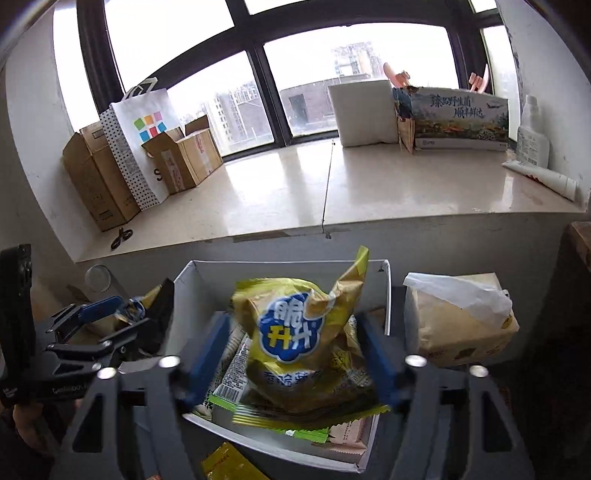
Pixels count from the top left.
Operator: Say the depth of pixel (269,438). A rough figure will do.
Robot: 199 mm
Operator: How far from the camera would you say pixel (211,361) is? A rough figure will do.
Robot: 87 mm
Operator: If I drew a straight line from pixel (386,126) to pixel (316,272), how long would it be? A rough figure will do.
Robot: 473 mm
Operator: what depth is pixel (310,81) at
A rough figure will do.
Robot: 661 mm
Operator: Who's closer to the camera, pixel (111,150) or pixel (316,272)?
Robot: Pixel (316,272)
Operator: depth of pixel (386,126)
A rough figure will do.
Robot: 521 mm
